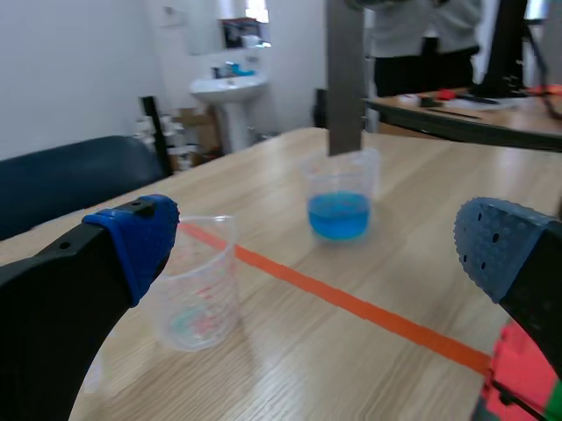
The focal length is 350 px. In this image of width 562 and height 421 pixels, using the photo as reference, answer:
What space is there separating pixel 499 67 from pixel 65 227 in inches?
47.06

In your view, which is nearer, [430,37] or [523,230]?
[523,230]

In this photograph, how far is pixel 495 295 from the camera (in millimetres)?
88

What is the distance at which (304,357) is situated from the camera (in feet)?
0.869

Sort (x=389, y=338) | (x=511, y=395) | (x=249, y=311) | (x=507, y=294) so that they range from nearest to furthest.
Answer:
1. (x=507, y=294)
2. (x=511, y=395)
3. (x=389, y=338)
4. (x=249, y=311)

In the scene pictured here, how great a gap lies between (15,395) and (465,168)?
0.642 m

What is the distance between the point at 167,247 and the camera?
0.109 meters

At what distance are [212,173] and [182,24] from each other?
7.380 feet

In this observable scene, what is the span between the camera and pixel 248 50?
8.408 ft

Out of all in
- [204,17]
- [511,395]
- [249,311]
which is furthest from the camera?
[204,17]

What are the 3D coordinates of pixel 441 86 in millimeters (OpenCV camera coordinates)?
(658, -547, 1435)

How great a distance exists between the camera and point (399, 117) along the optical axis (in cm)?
101.5

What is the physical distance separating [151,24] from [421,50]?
75.51 inches

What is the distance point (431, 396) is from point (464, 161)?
0.497 m

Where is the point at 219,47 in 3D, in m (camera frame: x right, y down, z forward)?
(-0.472, -1.248, 2.530)

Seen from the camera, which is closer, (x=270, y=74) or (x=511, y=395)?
(x=511, y=395)

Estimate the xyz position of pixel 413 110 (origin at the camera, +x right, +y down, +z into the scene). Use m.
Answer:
(0.356, -0.292, 0.948)

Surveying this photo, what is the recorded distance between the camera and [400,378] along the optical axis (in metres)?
0.241

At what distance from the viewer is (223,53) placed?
2.549 m

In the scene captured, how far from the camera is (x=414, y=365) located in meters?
0.250

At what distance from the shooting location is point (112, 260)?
8.5 centimetres

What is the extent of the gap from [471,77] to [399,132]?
65.8 cm

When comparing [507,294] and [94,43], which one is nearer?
[507,294]
